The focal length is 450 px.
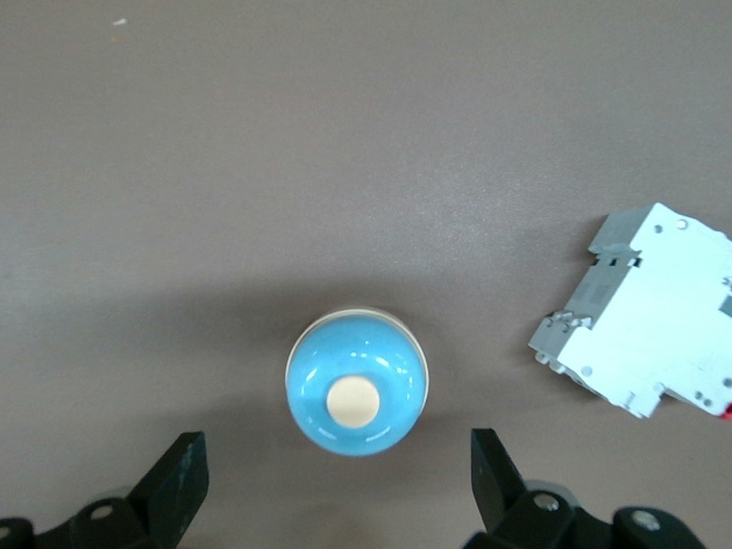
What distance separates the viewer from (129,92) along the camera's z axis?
0.684 ft

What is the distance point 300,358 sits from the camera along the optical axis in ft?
0.60

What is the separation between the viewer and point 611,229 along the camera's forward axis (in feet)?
0.64

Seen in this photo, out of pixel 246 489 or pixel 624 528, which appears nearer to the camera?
pixel 624 528

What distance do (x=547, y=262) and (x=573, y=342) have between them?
0.05 metres

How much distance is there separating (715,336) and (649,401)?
35 mm

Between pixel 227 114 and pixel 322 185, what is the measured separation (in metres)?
0.06

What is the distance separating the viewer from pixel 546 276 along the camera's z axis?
207 millimetres

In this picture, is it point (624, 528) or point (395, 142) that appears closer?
point (624, 528)

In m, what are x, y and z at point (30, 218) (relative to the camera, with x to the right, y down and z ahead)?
(-0.157, -0.027, 0.210)

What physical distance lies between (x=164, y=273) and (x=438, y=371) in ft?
0.44

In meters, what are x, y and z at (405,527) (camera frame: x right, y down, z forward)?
(0.019, 0.119, 0.210)

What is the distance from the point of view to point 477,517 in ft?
0.69

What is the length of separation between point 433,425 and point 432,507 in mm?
39

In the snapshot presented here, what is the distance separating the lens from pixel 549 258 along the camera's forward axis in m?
0.21

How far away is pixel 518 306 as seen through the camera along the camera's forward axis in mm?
207

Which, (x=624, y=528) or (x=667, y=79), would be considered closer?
(x=624, y=528)

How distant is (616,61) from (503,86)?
0.173 ft

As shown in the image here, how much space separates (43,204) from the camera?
0.689 ft

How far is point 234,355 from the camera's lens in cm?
21.0

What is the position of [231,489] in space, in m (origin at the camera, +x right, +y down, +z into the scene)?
(-0.064, 0.102, 0.212)
